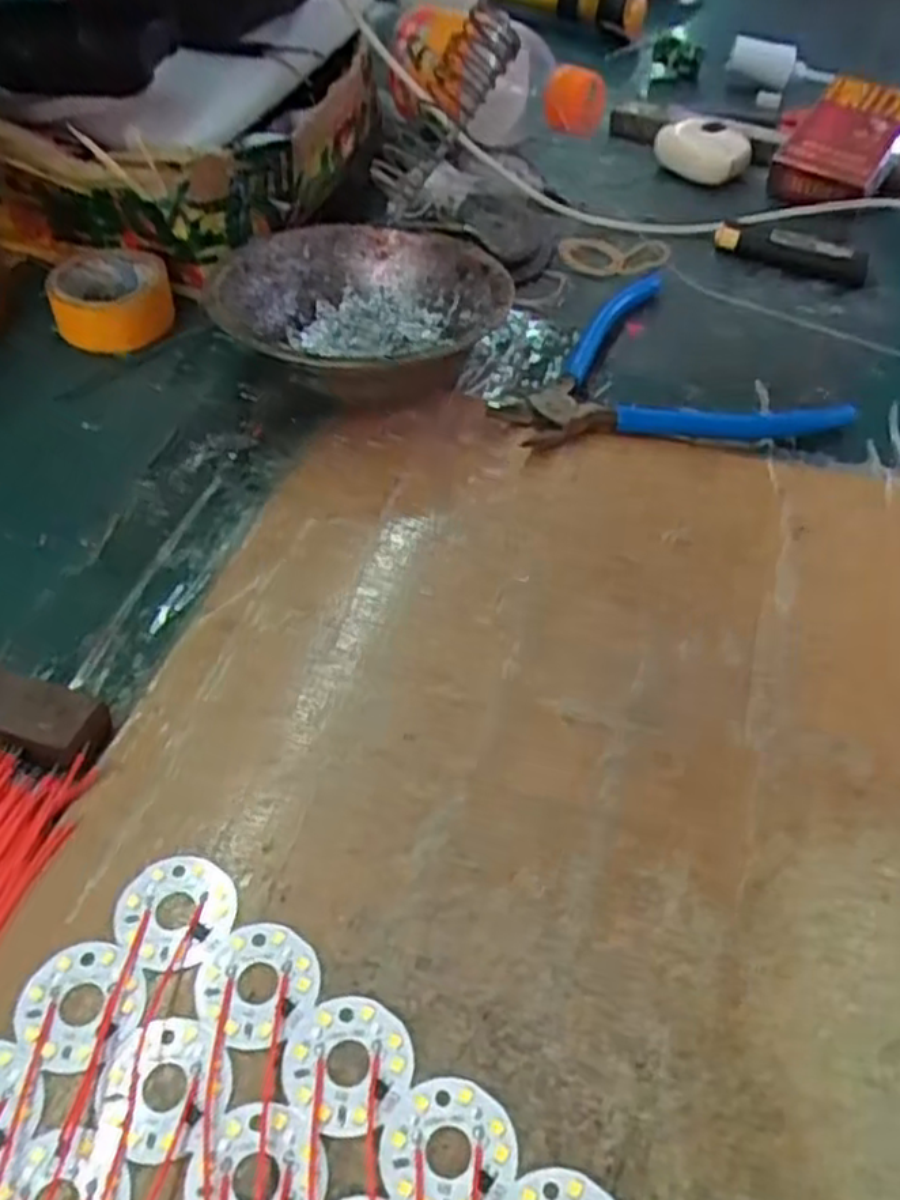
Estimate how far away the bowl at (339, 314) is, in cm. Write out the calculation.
Opposite edges: (201, 305), (513, 305)
Physical size: about 13.6 cm
Size in pixels = 513 - 201 = 312 px
Focal length: about 940 px
Depth = focal length * physical size / size in pixels = 940 * 13.6 / 312 = 41.0 cm
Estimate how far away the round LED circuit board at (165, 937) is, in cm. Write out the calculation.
Opposite edges: (113, 913), (237, 912)
Physical size: about 3.3 cm
Size in pixels = sqrt((237 - 113)^2 + (913 - 912)^2) = 124 px
Depth = focal length * physical size / size in pixels = 940 * 3.3 / 124 = 25.0 cm
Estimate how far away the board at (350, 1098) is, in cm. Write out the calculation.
Opposite edges: (391, 1013), (300, 1110)
Physical size: about 3.2 cm
Size in pixels = sqrt((391 - 300)^2 + (1110 - 1013)^2) = 133 px
Depth = focal length * physical size / size in pixels = 940 * 3.2 / 133 = 22.6 cm
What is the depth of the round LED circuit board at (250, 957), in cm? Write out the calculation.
Opposite edges: (294, 931), (207, 1023)
Physical size: about 3.2 cm
Size in pixels = sqrt((294 - 207)^2 + (1023 - 931)^2) = 127 px
Depth = focal length * physical size / size in pixels = 940 * 3.2 / 127 = 23.7 cm
